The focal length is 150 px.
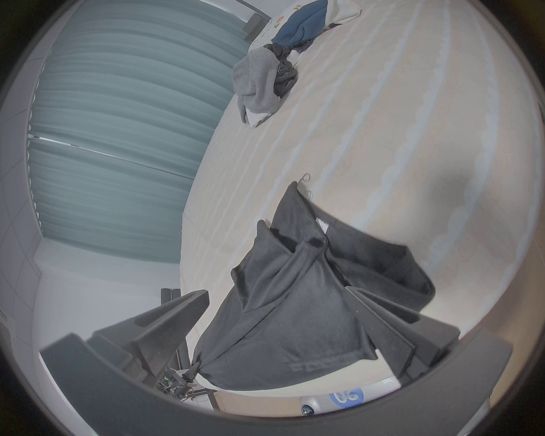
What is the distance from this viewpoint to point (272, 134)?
30.5 cm

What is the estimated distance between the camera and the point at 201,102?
3.446ft

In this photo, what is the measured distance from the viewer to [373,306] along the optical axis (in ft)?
0.192

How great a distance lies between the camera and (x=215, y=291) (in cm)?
38.6

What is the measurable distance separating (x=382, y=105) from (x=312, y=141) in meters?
0.114

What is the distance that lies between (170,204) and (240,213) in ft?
5.504

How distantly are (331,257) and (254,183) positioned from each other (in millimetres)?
233

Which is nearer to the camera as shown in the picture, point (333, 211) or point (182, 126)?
point (333, 211)

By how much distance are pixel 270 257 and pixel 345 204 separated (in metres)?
0.125

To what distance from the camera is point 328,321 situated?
5.03 inches

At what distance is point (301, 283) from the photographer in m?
0.164

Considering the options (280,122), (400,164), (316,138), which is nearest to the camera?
(400,164)

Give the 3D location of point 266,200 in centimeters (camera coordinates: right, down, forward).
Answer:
(-1.2, -3.4, 27.3)

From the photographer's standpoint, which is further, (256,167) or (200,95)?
(200,95)

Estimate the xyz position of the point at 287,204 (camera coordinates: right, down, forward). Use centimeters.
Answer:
(2.1, -2.0, 20.8)

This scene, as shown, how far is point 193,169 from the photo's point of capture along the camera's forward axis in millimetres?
1433

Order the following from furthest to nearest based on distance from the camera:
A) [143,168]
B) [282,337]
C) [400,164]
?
[143,168], [282,337], [400,164]

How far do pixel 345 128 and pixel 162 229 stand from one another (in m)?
2.227

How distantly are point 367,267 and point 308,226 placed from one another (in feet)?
0.268

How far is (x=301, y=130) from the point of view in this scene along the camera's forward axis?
235mm

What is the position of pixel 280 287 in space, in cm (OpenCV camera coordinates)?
(1.1, 9.0, 18.4)

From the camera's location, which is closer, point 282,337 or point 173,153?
point 282,337

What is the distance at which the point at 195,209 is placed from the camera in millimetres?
835
